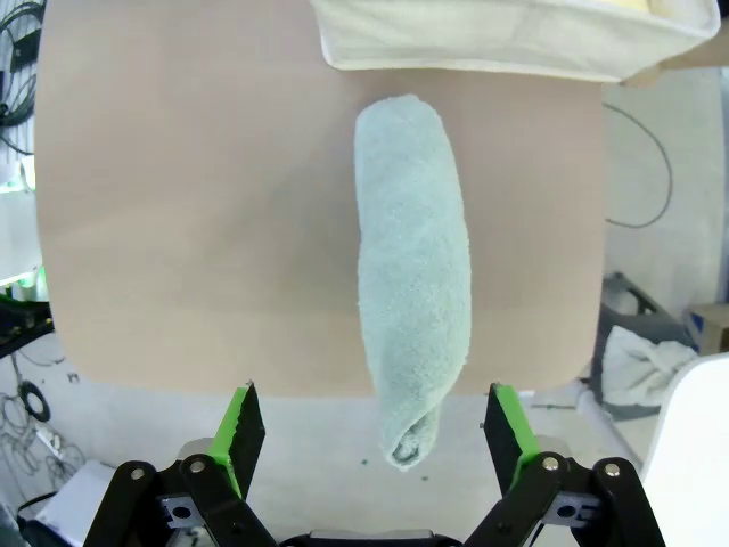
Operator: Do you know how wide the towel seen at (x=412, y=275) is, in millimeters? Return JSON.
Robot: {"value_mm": 67}
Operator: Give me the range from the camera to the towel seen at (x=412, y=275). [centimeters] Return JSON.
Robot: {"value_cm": 21.5}
